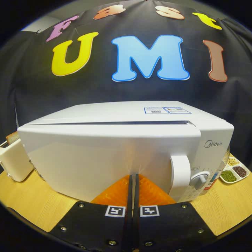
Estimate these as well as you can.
[INFO] the white vertical handle at x=179, y=175 depth estimate: 10 cm
[INFO] the round knob at x=199, y=180 depth estimate: 14 cm
[INFO] the spot at x=153, y=74 depth estimate: 44 cm
[INFO] the spot at x=67, y=94 depth estimate: 54 cm
